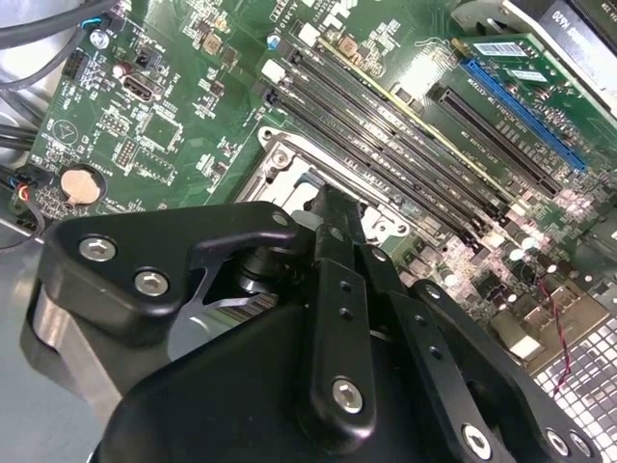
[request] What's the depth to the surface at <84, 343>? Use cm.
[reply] It's 6.6cm away.
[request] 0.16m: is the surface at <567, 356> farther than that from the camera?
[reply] yep
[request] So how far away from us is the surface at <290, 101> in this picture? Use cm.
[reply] Depth: 19.0cm.
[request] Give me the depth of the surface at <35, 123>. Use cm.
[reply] Roughly 20.3cm from the viewpoint.
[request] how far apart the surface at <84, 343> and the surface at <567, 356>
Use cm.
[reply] I get 23.7cm.
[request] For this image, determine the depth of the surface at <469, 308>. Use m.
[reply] Roughly 0.255m.
